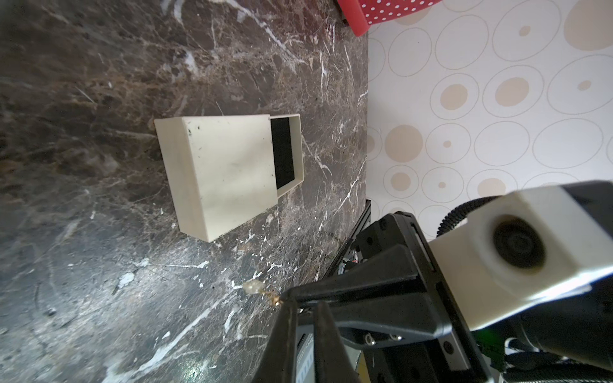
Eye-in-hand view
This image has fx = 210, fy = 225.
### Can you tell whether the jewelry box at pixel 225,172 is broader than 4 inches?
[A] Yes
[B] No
[B]

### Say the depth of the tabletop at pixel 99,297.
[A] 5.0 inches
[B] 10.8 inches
[A]

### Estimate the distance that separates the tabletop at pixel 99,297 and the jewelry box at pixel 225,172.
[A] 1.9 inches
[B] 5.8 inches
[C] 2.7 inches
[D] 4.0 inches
[D]

